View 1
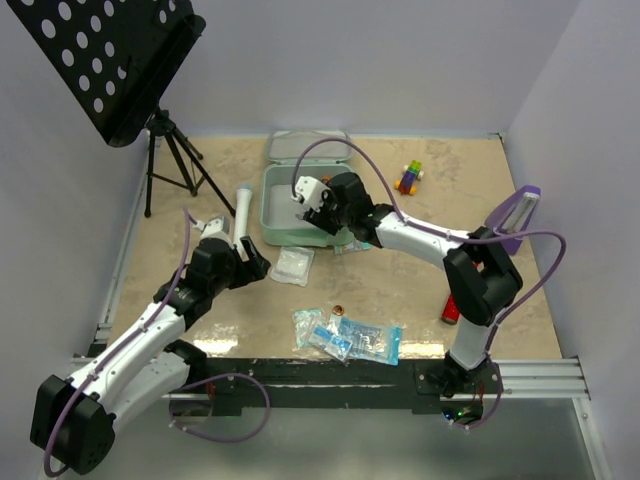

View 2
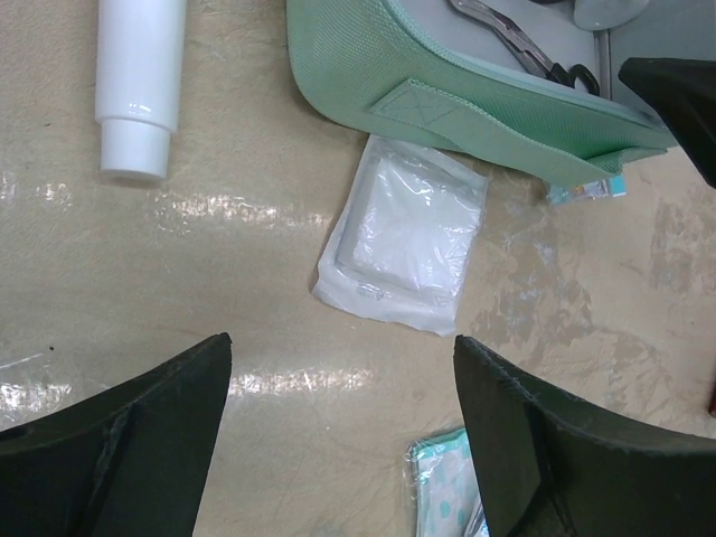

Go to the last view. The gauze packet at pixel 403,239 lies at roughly 9.6 inches from the camera.
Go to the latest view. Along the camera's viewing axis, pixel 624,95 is 12.2 inches out.
